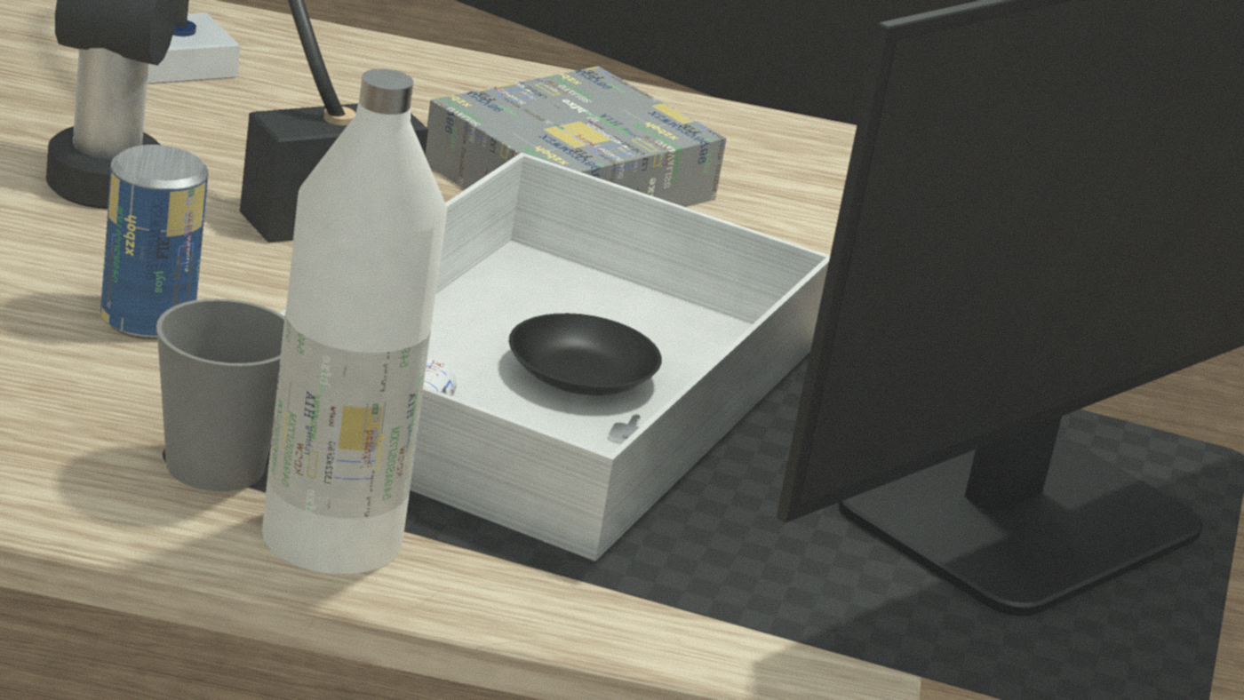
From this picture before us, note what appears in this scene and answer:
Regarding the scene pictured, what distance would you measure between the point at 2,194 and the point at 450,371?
0.43 meters

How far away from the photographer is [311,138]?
209.2 centimetres

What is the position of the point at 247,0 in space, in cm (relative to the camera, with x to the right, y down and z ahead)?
(-68.2, -63.6, 512.2)

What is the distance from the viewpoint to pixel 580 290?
6.955 feet

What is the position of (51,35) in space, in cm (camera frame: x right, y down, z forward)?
(-48.9, -26.9, 240.8)

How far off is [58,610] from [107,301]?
4.698 feet

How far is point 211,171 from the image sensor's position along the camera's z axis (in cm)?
221.6

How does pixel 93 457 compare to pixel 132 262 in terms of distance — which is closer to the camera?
pixel 93 457

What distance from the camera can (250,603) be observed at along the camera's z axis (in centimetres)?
169.0

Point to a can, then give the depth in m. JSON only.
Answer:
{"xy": [152, 236], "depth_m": 1.916}

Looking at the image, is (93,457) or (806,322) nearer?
(93,457)

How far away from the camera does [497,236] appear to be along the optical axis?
2.15 metres

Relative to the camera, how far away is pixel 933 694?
11.269 feet

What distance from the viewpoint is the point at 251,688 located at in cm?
323.1

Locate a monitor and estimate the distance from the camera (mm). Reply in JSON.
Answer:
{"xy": [1023, 283], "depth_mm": 1776}

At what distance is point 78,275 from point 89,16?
196 millimetres

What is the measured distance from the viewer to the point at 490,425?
178.2cm

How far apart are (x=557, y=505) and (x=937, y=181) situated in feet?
1.07
